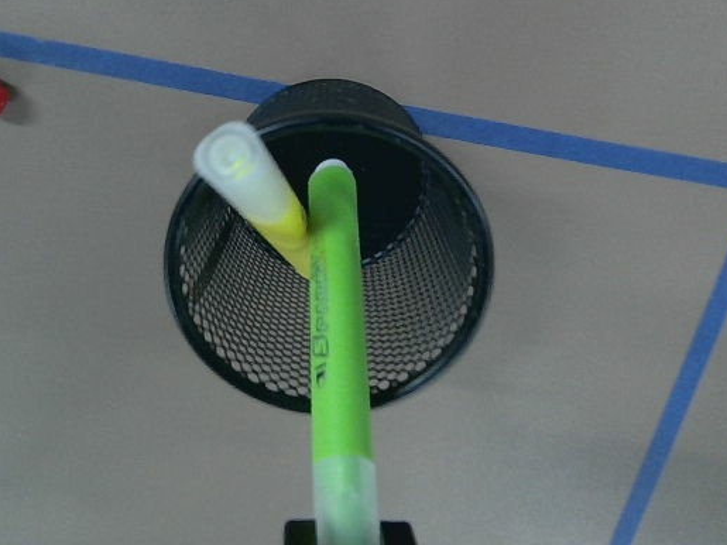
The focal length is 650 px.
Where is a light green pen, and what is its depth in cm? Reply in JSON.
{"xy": [346, 517], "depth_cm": 13.3}
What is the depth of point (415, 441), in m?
0.301
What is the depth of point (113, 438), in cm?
31.1
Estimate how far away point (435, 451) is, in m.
0.302
